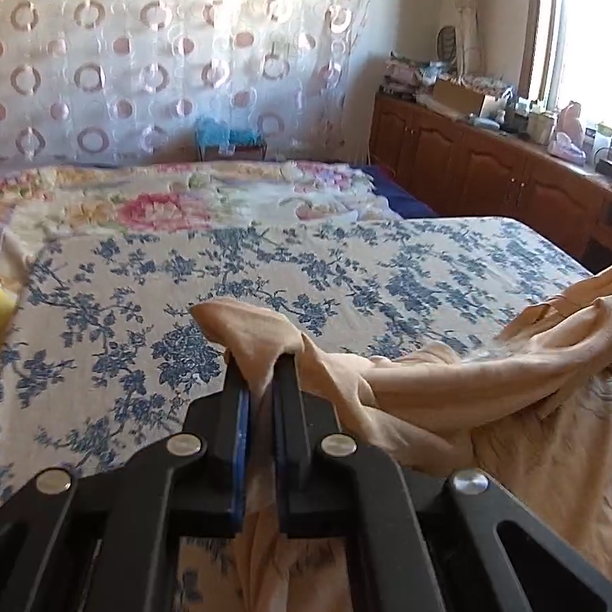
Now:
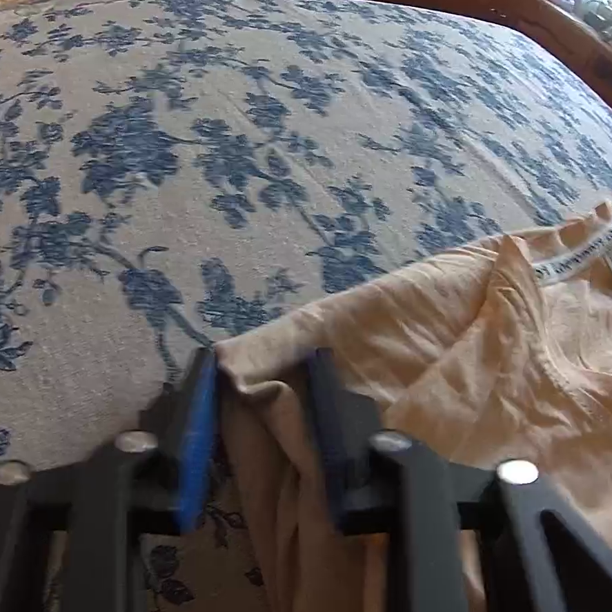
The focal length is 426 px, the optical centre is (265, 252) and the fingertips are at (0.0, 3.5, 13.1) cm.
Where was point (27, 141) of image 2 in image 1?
[121, 343]
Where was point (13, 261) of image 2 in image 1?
[116, 417]
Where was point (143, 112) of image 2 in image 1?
[197, 331]
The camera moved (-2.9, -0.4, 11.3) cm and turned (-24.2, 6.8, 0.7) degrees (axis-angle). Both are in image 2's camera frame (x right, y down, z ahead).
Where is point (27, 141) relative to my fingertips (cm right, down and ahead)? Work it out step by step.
Same point in image 1: (121, 343)
Lens distortion: too large to triangulate
Depth by eye: about 17.6 cm
Right of the camera: about -11.4 cm
Down from the camera: about -5.3 cm
Offset = (right, down, depth) - fingertips = (-11.4, -5.3, 17.6) - (0.0, 3.5, 13.1) = (-11.4, -8.8, 4.5) cm
Would closing now pinch that exact spot? no
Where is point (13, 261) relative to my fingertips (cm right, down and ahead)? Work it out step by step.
Same point in image 1: (116, 417)
Lens distortion: too large to triangulate
Depth by eye: about 13.8 cm
Right of the camera: about -9.3 cm
Down from the camera: about 0.3 cm
Offset = (right, down, depth) - fingertips = (-9.3, 0.3, 13.8) - (0.0, 3.5, 13.1) = (-9.3, -3.2, 0.7) cm
Would closing now pinch that exact spot? no
